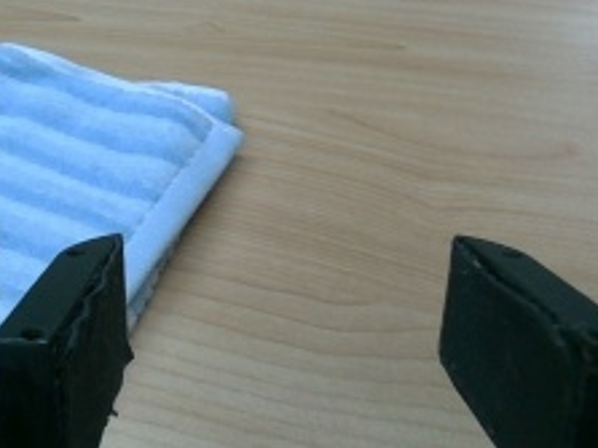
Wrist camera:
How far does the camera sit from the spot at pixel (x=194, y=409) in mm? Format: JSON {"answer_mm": 163}
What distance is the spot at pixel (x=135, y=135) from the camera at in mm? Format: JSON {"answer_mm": 216}
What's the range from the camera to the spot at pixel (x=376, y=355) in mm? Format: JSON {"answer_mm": 177}
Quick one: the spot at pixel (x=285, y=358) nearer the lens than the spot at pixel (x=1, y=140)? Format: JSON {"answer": true}
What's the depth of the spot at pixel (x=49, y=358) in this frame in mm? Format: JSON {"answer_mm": 64}
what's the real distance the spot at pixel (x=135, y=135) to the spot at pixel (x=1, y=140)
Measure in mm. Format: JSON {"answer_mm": 54}
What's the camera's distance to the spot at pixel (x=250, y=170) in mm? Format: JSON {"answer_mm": 231}
